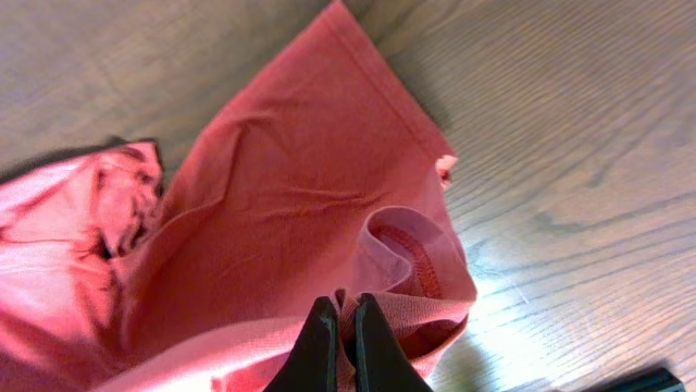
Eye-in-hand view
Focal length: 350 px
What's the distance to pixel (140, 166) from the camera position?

0.307 metres

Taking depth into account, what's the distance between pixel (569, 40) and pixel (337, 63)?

0.182 metres

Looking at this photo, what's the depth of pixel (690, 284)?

0.323 metres

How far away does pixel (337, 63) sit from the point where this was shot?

0.283 metres

